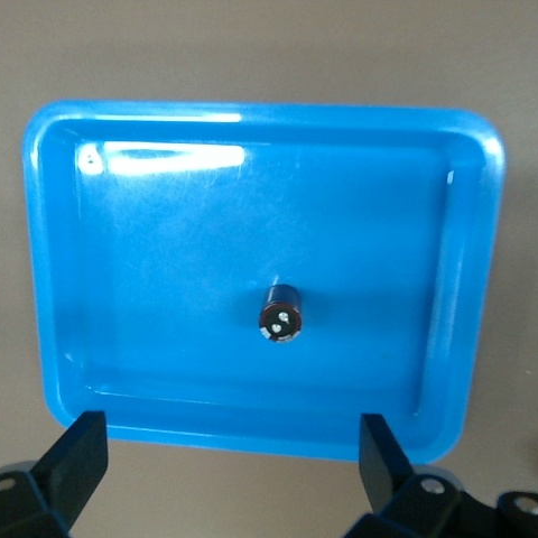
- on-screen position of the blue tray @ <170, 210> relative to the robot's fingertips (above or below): above
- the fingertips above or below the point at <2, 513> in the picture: above
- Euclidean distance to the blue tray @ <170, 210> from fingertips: 22 centimeters
